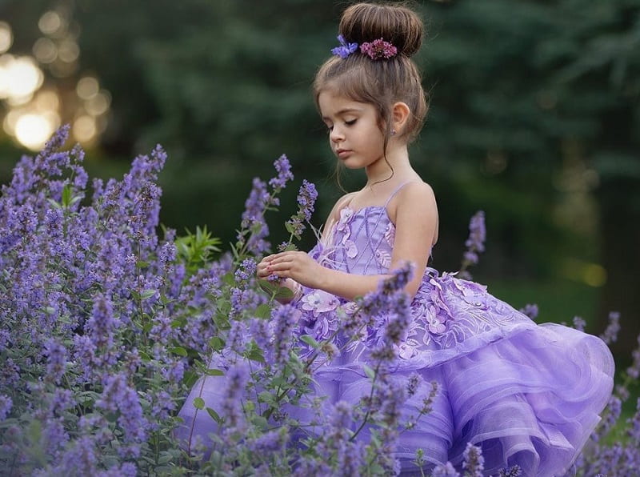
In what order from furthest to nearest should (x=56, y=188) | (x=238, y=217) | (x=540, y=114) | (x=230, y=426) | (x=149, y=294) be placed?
(x=238, y=217) > (x=540, y=114) > (x=56, y=188) > (x=149, y=294) > (x=230, y=426)

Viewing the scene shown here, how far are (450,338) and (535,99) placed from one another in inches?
446

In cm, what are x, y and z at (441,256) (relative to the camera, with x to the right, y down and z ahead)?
(189, 28, 2891)

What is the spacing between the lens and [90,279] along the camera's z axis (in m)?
5.29

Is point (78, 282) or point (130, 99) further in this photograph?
point (130, 99)

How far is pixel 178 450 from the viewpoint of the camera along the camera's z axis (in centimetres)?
448

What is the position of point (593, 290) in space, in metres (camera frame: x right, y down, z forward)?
(4.24, 0.81, 28.86)

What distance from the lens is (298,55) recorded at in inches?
717

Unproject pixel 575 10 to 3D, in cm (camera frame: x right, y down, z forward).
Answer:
(210, -187, 1530)

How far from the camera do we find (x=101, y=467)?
427 centimetres

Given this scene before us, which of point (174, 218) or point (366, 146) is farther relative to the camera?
point (174, 218)

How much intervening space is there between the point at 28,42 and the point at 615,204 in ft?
81.8

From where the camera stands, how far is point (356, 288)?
523 cm

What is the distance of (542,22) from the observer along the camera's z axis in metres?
15.8

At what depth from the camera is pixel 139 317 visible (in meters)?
5.61

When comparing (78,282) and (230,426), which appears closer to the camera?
(230,426)

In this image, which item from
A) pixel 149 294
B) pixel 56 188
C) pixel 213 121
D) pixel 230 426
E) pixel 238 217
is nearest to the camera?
pixel 230 426

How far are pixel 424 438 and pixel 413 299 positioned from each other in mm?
660

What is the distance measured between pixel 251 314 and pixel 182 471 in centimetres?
62

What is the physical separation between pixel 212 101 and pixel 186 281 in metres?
12.6

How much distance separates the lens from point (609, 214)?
18969 millimetres

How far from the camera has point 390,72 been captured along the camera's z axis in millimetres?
5898

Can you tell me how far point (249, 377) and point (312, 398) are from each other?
0.17 meters
